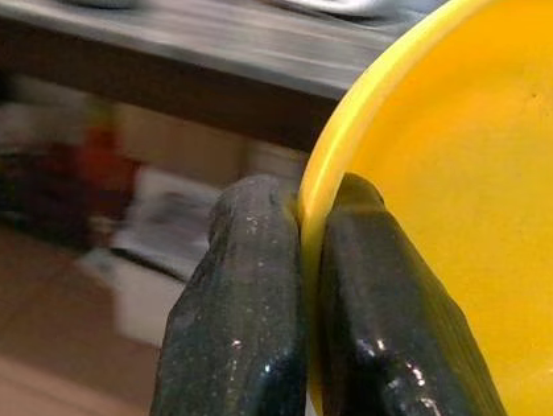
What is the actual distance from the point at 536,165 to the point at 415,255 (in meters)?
0.080

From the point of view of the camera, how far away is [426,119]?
0.119 m

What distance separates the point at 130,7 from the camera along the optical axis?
71.1cm

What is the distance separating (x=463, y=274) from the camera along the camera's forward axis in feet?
0.427

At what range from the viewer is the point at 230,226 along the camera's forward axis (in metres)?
0.074

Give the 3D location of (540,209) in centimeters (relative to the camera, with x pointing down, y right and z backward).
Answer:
(0.0, 6.7, -13.5)

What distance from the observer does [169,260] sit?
100.6 cm

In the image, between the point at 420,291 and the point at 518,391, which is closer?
the point at 420,291

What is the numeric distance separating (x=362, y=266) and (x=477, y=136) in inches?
2.89

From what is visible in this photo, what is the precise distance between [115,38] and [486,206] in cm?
56.1

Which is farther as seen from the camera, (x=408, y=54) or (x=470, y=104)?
(x=470, y=104)

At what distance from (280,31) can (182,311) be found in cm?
75.0

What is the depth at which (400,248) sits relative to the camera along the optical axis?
0.229 feet

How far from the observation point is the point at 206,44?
61.5 centimetres

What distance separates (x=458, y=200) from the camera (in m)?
0.127

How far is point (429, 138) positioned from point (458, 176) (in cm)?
1.3

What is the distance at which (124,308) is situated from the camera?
3.678 feet

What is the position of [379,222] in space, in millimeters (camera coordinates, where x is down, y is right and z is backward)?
(2, 14, -73)

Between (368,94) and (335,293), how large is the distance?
0.095 feet

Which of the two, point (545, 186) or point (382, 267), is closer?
point (382, 267)

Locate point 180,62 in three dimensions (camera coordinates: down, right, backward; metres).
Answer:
(-0.167, -0.111, -0.605)
